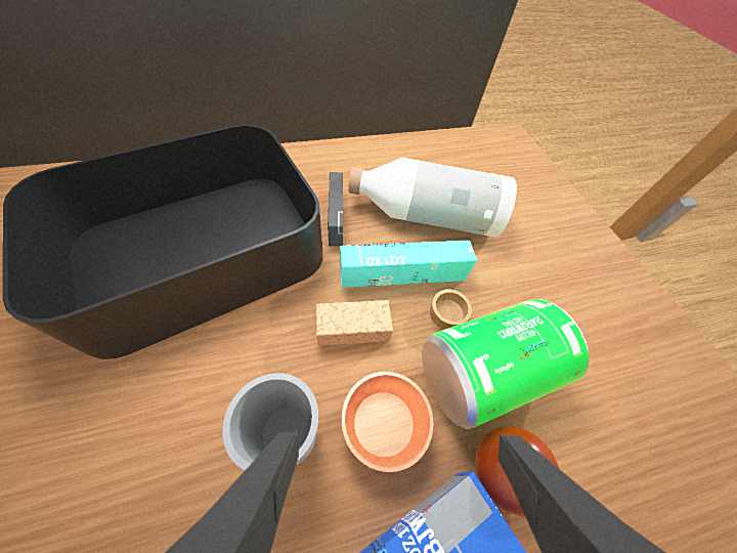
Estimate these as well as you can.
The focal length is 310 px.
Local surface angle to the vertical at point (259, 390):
4°
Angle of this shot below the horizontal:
57°
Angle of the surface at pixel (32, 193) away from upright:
0°
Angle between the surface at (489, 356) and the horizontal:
2°
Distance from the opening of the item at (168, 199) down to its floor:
2.9 inches
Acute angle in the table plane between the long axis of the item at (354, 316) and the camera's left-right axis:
6°
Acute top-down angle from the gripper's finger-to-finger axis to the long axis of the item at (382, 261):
7°
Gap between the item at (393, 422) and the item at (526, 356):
0.6 inches
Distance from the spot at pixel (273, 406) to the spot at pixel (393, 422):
3.8 inches
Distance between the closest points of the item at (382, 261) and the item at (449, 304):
0.7 inches
